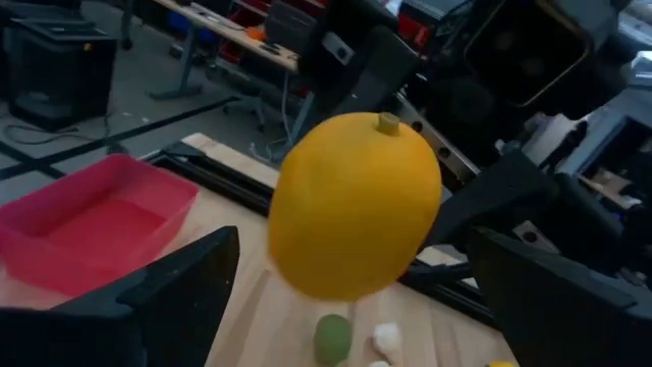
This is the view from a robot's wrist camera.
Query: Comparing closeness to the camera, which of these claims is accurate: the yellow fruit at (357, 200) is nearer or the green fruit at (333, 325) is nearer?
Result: The yellow fruit is nearer.
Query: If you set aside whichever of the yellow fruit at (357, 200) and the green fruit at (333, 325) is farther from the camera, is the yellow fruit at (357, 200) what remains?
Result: Yes.
